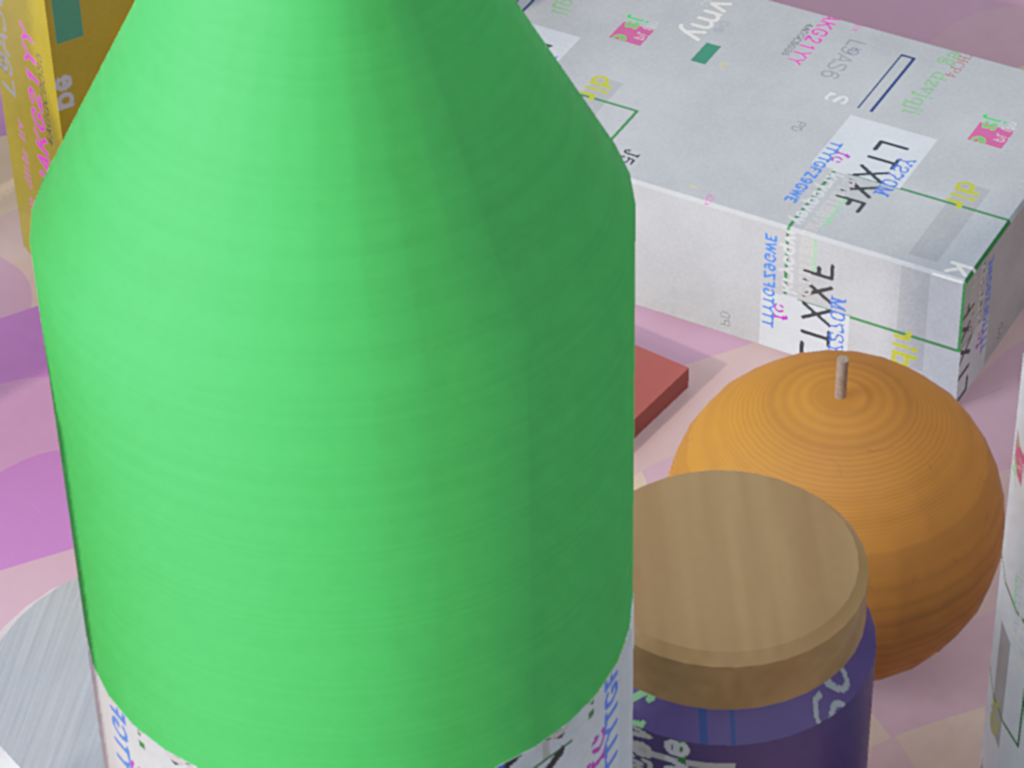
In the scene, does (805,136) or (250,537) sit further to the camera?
(805,136)

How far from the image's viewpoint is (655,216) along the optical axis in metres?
0.80

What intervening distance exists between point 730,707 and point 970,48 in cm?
36.9

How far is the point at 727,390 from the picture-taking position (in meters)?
0.70

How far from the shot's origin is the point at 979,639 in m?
0.72

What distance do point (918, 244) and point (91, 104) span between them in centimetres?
36.3

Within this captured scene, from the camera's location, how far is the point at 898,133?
80.8cm

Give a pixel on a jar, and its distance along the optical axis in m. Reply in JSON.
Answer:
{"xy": [748, 627], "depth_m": 0.587}

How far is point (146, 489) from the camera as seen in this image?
1.468ft

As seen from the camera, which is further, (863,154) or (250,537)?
(863,154)

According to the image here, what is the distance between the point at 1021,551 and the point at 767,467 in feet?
0.33

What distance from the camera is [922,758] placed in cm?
69.2

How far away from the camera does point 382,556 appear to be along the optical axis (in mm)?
444

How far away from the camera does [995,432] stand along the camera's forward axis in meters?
0.78

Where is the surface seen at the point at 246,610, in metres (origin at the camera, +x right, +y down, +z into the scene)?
(-0.038, 0.032, 0.453)

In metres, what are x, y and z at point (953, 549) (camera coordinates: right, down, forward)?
(0.094, 0.035, 0.672)

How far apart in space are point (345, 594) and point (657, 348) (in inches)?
14.33

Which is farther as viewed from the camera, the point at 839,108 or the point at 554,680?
the point at 839,108
